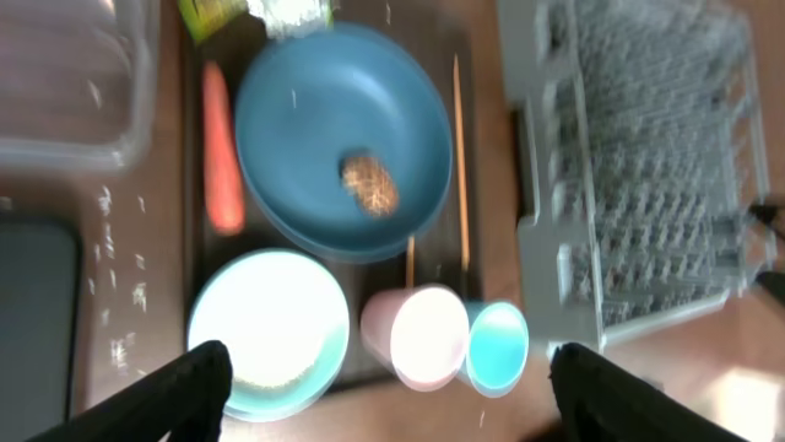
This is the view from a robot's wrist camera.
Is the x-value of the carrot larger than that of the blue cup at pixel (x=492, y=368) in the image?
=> no
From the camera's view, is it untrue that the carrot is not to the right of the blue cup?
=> no
